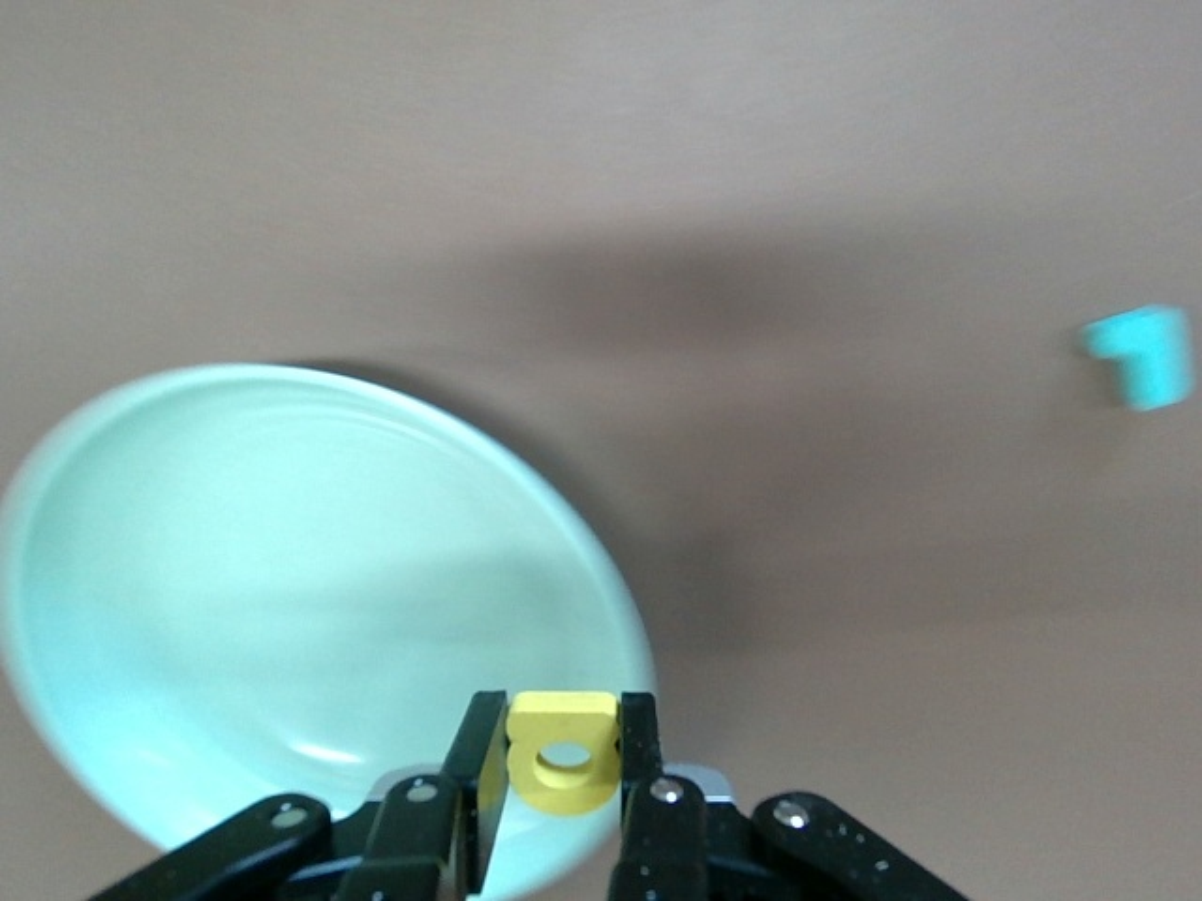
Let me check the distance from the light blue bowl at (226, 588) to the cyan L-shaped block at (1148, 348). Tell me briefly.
Straight line: 274 millimeters.
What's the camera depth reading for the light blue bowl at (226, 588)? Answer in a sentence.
Its depth is about 234 millimeters.
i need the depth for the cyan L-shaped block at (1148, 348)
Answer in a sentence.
It's roughly 182 millimeters from the lens.
